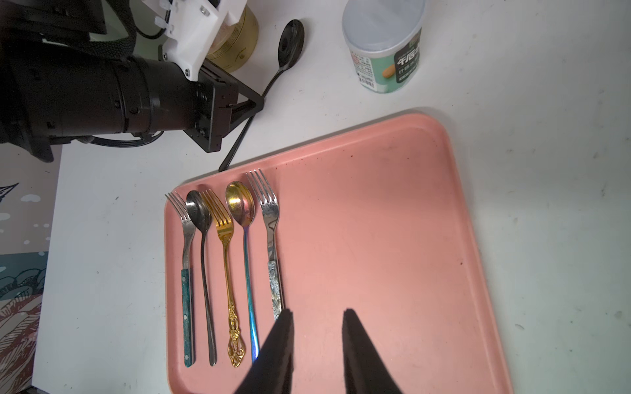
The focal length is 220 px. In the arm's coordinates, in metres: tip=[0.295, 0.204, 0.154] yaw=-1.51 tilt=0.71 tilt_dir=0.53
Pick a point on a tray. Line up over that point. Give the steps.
Tray: pixel (378, 248)
Going straight down, the gripper lands at: (368, 270)
Gap right in the picture ≈ 0.010 m
Gap up in the picture ≈ 0.020 m
Picture right, in the arm's axes = (cos(yaw), sin(yaw)) = (cos(-1.51), sin(-1.51)) = (0.061, -0.998)
Picture up, in the arm's axes = (-sin(yaw), cos(yaw)) = (0.998, 0.061)
Move = gap right × picture right + gap up × picture up = 0.010 × (0.061, -0.998) + 0.020 × (0.998, 0.061) = (0.021, -0.009) m
Goal = tip + move = (0.295, 0.204) + (0.021, -0.009) = (0.316, 0.195) m
Length of the move = √(0.021² + (-0.009)²) = 0.023 m
Lined up before moving (within 0.02 m)? 0.023 ≥ 0.02, so no
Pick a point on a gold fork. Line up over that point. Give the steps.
Gold fork: pixel (218, 209)
Going straight down, the gripper lands at: (368, 270)
Gap right in the picture ≈ -0.197 m
Gap up in the picture ≈ 0.062 m
Picture right, in the arm's axes = (cos(yaw), sin(yaw)) = (cos(-1.51), sin(-1.51)) = (0.061, -0.998)
Picture up, in the arm's axes = (-sin(yaw), cos(yaw)) = (0.998, 0.061)
Move = gap right × picture right + gap up × picture up = -0.197 × (0.061, -0.998) + 0.062 × (0.998, 0.061) = (0.050, 0.200) m
Goal = tip + move = (0.295, 0.204) + (0.050, 0.200) = (0.345, 0.404) m
Length of the move = √(0.050² + 0.200²) = 0.206 m
Lined up before moving (within 0.02 m)? 0.206 ≥ 0.02, so no
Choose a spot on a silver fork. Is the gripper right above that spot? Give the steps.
Silver fork: pixel (261, 187)
Going straight down, the gripper lands at: (368, 270)
Gap right in the picture ≈ -0.131 m
Gap up in the picture ≈ 0.087 m
Picture right, in the arm's axes = (cos(yaw), sin(yaw)) = (cos(-1.51), sin(-1.51)) = (0.061, -0.998)
Picture up, in the arm's axes = (-sin(yaw), cos(yaw)) = (0.998, 0.061)
Move = gap right × picture right + gap up × picture up = -0.131 × (0.061, -0.998) + 0.087 × (0.998, 0.061) = (0.079, 0.136) m
Goal = tip + move = (0.295, 0.204) + (0.079, 0.136) = (0.374, 0.340) m
Length of the move = √(0.079² + 0.136²) = 0.157 m
Lined up (within 0.02 m)? 0.157 ≥ 0.02, so no
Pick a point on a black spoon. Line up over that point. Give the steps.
Black spoon: pixel (292, 37)
Going straight down, the gripper lands at: (368, 270)
Gap right in the picture ≈ -0.083 m
Gap up in the picture ≈ 0.261 m
Picture right, in the arm's axes = (cos(yaw), sin(yaw)) = (cos(-1.51), sin(-1.51)) = (0.061, -0.998)
Picture up, in the arm's axes = (-sin(yaw), cos(yaw)) = (0.998, 0.061)
Move = gap right × picture right + gap up × picture up = -0.083 × (0.061, -0.998) + 0.261 × (0.998, 0.061) = (0.255, 0.099) m
Goal = tip + move = (0.295, 0.204) + (0.255, 0.099) = (0.550, 0.303) m
Length of the move = √(0.255² + 0.099²) = 0.274 m
Lined up before moving (within 0.02 m)? 0.274 ≥ 0.02, so no
